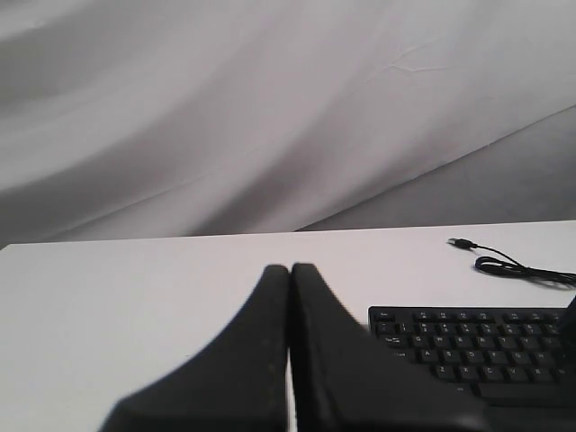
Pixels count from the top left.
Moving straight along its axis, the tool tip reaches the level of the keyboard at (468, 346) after 17 centimetres.
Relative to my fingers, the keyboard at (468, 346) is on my right.
